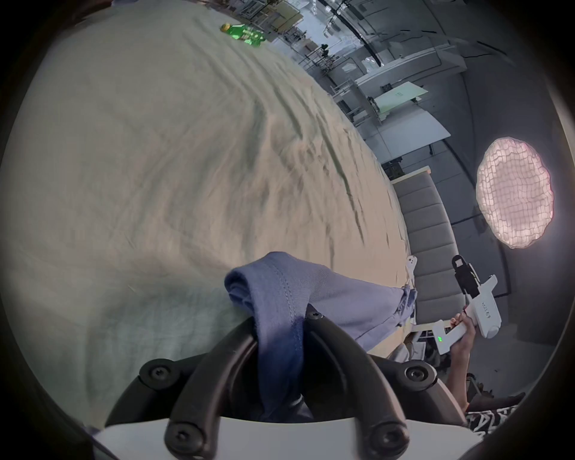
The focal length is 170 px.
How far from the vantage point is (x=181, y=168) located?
0.114 m

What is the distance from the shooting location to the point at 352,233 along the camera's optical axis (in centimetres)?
31.2

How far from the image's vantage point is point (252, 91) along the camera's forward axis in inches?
8.43

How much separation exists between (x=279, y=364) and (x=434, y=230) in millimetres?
1295

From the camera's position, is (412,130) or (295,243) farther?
(412,130)

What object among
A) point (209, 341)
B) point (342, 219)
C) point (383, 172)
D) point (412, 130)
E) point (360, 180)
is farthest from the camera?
point (412, 130)

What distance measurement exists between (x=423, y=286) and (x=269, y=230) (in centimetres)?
115.8

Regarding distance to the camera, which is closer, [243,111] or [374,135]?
[243,111]

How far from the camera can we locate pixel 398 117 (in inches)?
104.05

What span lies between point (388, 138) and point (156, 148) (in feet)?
12.238

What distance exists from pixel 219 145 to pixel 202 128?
0.026 m

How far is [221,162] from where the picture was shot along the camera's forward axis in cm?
14.4

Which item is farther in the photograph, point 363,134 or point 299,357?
point 363,134

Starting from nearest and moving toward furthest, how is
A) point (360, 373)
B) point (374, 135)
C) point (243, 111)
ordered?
point (360, 373), point (243, 111), point (374, 135)

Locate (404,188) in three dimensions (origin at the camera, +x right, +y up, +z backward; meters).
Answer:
(0.955, 0.348, -1.159)

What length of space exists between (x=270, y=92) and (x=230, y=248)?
0.299 metres

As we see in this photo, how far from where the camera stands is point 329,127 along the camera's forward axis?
42.9 centimetres

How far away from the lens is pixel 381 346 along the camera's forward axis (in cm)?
31.4

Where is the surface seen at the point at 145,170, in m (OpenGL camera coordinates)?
(-0.105, 0.045, -0.092)

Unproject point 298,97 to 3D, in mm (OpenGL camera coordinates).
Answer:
(28, 339, -349)

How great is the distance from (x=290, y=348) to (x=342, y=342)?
0.027 meters

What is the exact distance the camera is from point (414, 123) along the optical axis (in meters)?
2.279

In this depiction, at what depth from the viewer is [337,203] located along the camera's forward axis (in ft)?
0.987
